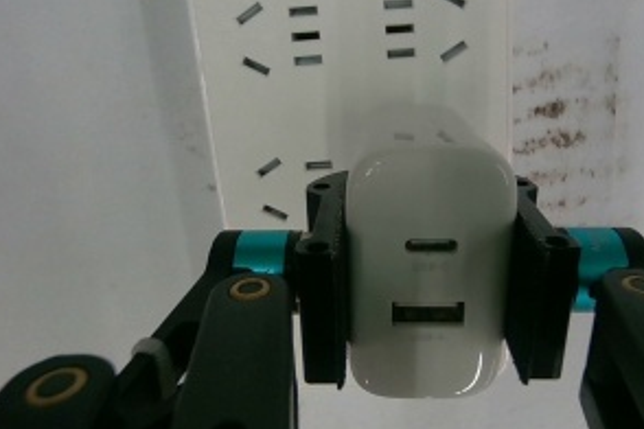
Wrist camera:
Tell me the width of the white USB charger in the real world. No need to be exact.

about 3 cm

